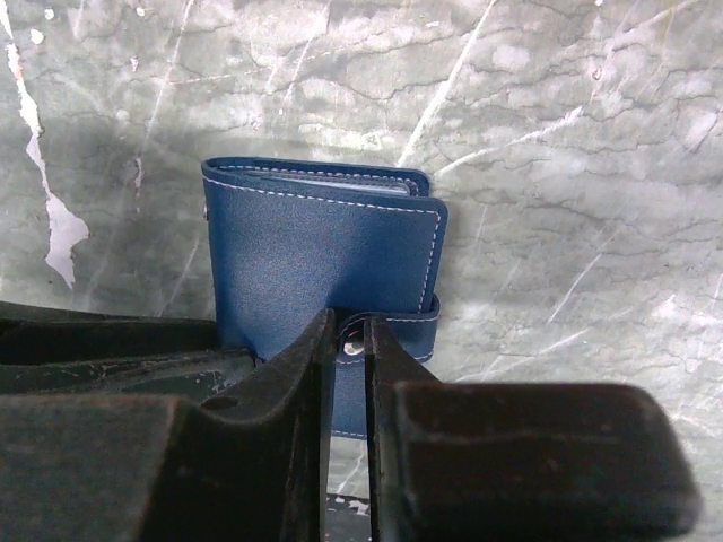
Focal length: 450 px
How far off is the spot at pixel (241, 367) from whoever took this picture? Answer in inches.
Around 6.3 inches.

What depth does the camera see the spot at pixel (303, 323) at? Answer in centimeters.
Around 15.4 centimeters.

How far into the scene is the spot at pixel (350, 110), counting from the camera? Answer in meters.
Around 0.138 meters.

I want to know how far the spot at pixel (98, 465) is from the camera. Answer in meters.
Around 0.030 meters.

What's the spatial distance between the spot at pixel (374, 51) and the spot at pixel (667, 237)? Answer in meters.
Around 0.113 meters.

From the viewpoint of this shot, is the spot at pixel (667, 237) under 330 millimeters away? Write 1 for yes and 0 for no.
1

